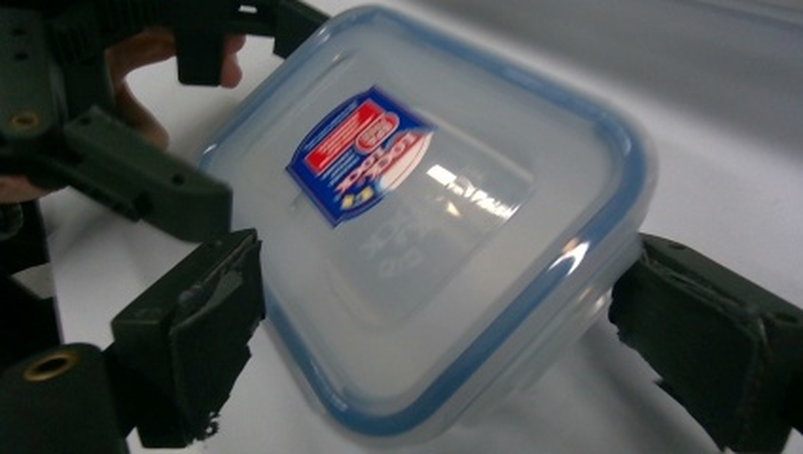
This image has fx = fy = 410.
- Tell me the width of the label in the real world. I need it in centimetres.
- ~3.5 centimetres.
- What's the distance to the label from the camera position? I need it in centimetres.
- ~11.0 centimetres.
